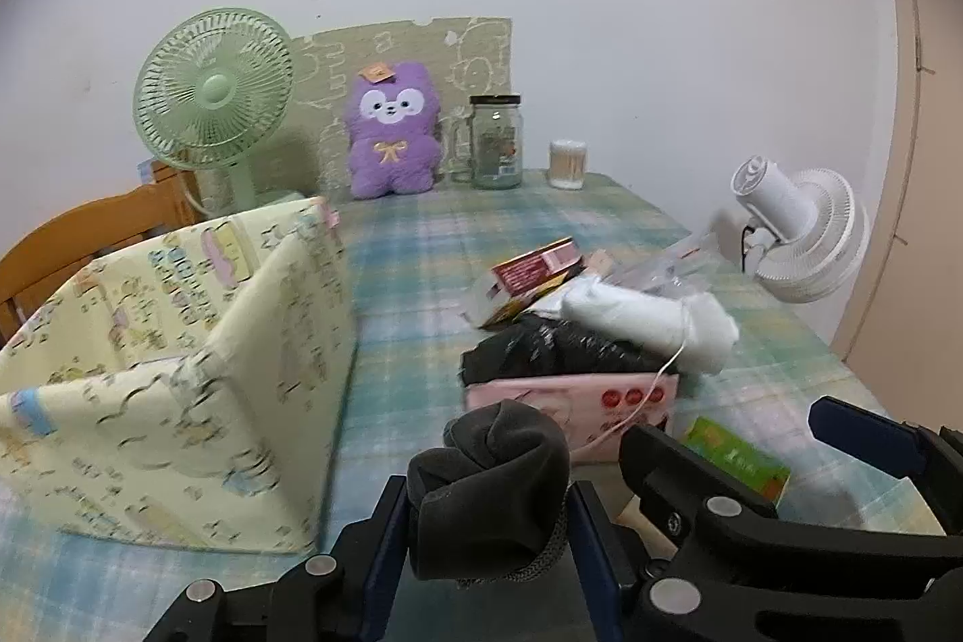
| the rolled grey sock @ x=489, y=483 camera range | 4 inches |
